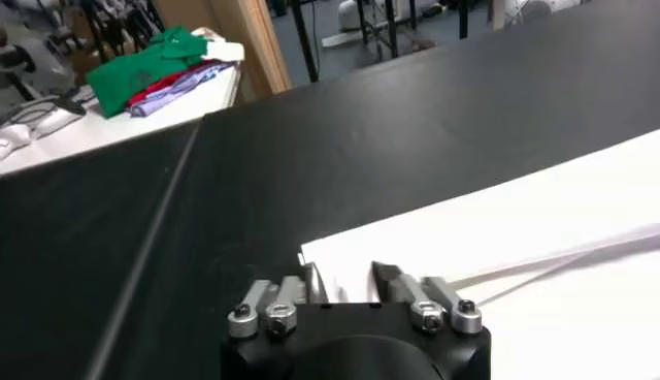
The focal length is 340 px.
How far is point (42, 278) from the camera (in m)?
0.37
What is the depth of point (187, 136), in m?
0.57
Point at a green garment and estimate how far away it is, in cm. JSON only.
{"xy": [120, 78], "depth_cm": 78.9}
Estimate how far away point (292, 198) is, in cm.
37.6
